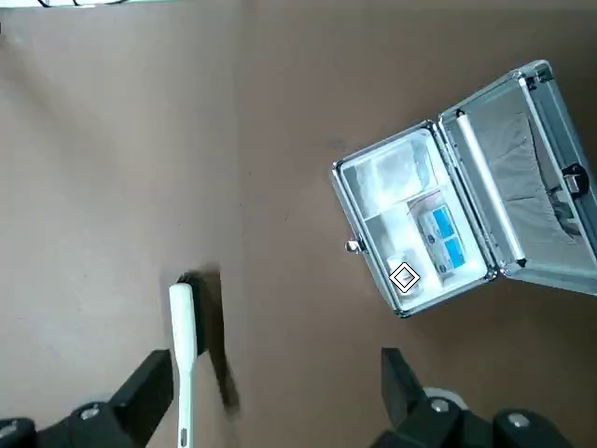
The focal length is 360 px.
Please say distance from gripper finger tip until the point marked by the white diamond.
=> 40.9 cm
